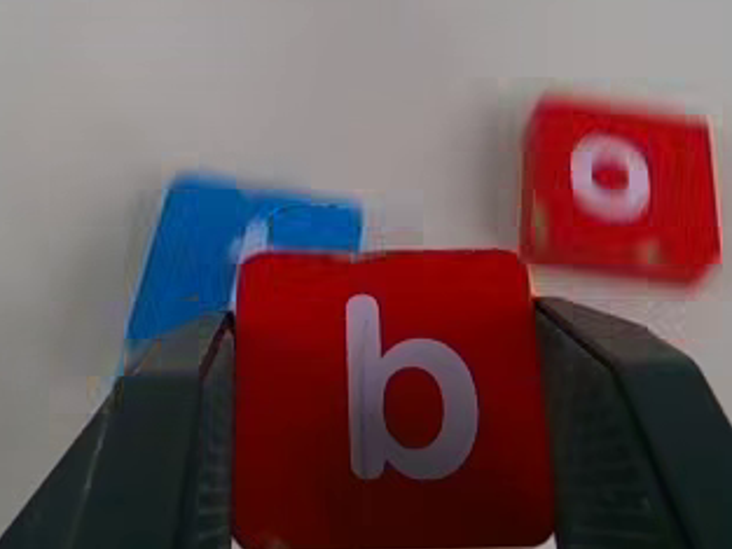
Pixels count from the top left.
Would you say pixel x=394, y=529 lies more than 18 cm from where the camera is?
No.
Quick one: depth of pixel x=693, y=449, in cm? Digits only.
6.8
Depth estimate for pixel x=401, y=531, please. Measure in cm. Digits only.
9.3
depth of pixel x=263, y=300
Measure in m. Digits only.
0.103
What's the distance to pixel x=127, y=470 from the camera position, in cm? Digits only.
6.7
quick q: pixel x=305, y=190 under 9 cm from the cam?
No.
